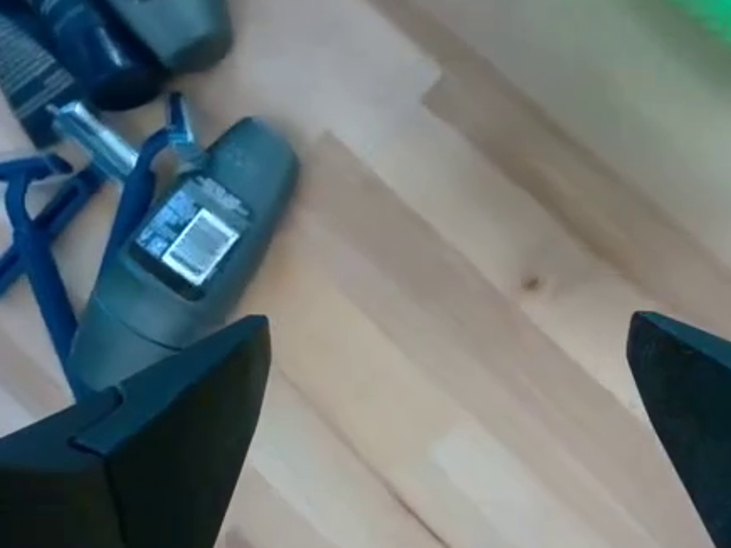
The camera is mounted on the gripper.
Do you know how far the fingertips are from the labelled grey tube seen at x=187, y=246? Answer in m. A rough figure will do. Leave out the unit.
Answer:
0.12
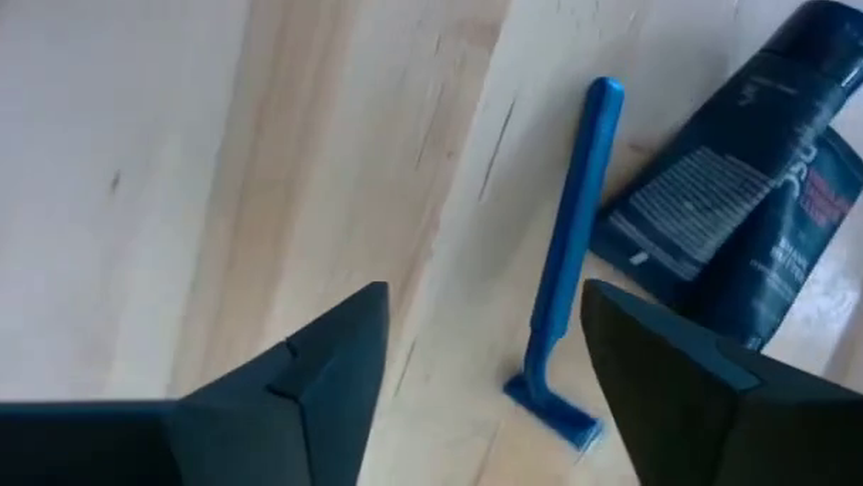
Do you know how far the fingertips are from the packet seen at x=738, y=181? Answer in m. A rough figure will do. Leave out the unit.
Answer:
0.09
